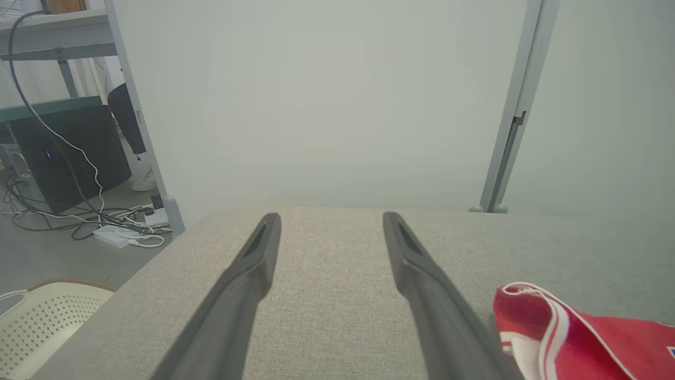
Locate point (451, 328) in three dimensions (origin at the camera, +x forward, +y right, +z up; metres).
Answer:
(0.061, 0.027, -0.030)

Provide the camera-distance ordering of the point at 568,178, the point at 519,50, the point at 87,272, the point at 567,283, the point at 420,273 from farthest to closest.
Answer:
the point at 87,272, the point at 568,178, the point at 519,50, the point at 567,283, the point at 420,273

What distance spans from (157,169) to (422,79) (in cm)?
78.1

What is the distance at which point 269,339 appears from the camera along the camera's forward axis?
0.23m

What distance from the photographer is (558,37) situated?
0.56 metres

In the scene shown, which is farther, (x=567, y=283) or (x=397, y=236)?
(x=567, y=283)

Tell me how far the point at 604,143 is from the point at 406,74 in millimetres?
551

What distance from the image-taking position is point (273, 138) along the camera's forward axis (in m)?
0.70

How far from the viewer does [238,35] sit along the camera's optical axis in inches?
23.84

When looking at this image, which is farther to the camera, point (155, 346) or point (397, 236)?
point (155, 346)

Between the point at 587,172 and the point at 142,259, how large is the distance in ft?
5.12

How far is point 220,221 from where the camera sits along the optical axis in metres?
0.44

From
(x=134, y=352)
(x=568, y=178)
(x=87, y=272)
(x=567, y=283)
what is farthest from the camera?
(x=87, y=272)

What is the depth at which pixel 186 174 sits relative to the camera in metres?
0.77

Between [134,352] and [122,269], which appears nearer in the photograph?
[134,352]

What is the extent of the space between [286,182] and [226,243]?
398mm

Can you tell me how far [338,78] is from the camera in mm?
631

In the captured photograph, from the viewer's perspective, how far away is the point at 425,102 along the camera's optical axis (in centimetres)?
63.7

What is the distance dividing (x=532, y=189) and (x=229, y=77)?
2.862 feet

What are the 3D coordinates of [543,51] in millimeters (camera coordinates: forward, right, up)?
(576, 478, 350)

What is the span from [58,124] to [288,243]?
130.5cm

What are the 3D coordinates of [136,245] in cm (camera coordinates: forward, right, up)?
(112.1, -90.2, -19.4)

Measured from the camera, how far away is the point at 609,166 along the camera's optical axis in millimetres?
662
